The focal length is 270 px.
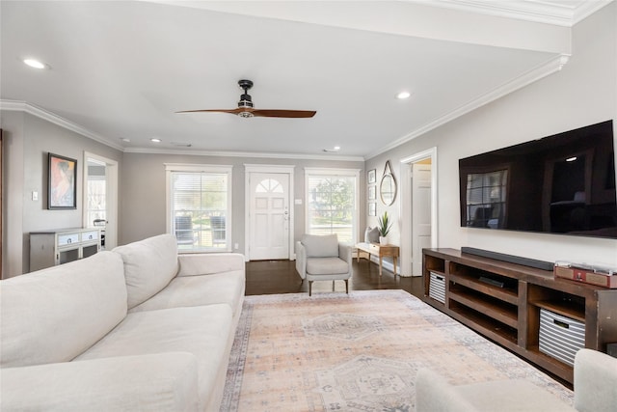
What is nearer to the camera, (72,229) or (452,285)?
(452,285)

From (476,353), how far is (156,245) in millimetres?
2843

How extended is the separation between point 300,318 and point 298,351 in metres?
0.62

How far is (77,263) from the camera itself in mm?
1473

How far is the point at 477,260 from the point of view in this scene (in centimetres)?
255

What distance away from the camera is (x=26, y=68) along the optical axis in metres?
2.38

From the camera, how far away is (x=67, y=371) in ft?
2.85

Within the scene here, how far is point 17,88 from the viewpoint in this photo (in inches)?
111

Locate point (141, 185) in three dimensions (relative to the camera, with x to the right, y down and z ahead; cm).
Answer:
(-345, -42, 546)

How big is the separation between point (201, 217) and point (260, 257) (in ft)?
5.11

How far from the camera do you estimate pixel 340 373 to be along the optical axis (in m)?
1.87

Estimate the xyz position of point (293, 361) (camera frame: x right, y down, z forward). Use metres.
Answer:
(-0.11, 1.19, 2.03)

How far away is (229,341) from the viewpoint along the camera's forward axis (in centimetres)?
190

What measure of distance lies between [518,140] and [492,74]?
2.17 ft

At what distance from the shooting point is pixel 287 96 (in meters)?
2.94

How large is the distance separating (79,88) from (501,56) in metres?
3.98

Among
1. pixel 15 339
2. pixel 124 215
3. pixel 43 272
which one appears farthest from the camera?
pixel 124 215

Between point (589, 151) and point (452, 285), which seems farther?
point (452, 285)

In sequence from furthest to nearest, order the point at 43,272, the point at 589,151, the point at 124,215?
the point at 124,215 → the point at 589,151 → the point at 43,272

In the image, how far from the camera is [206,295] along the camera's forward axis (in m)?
2.10

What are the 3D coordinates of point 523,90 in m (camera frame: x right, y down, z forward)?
(2.00, -1.07, 2.46)

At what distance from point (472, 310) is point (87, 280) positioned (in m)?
3.31

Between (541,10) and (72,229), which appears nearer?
(541,10)
